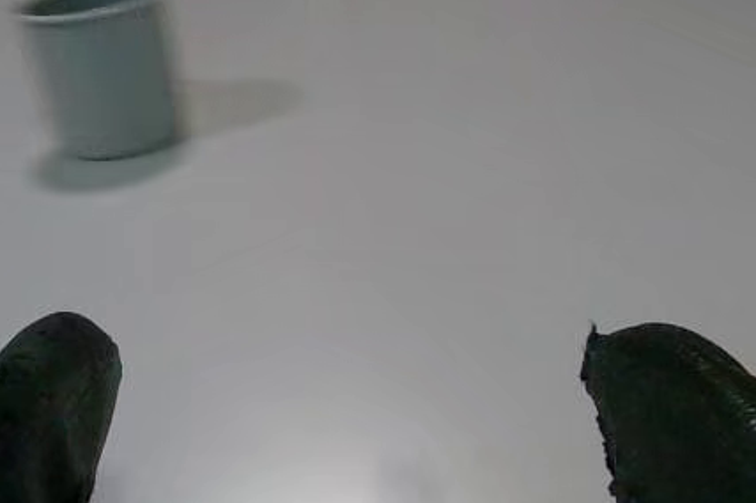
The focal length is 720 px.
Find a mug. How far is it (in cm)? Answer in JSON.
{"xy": [105, 66], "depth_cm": 35.6}
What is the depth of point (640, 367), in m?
0.09
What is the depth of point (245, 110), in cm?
38.6
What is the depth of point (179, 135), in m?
0.37
